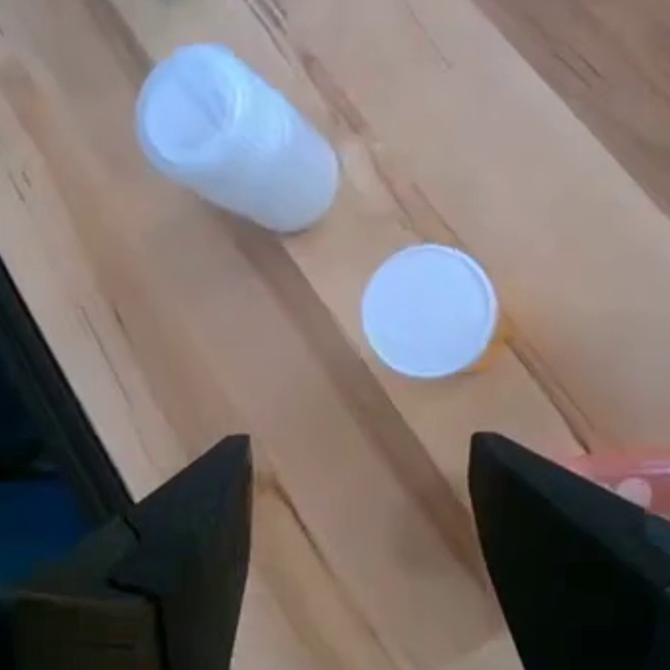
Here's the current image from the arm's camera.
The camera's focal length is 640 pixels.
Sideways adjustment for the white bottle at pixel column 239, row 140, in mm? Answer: Left 27 mm
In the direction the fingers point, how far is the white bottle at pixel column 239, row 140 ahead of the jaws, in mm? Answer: About 55 mm
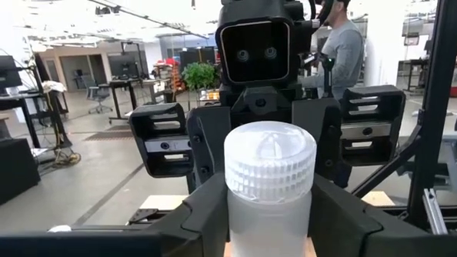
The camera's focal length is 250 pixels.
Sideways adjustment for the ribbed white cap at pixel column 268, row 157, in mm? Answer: Left 3 mm
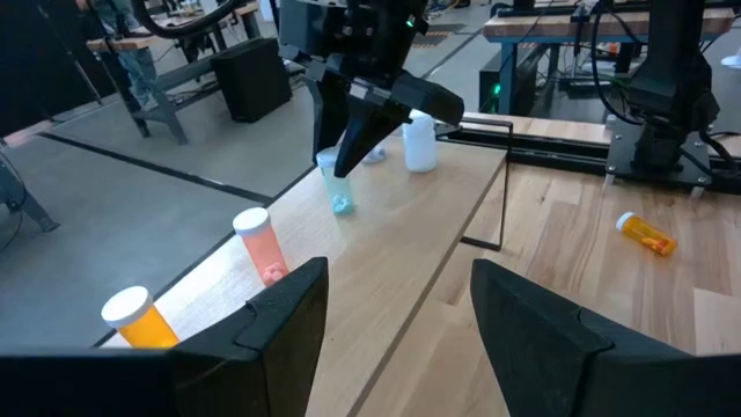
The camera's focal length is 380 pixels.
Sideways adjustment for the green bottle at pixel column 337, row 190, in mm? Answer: Left 45 mm
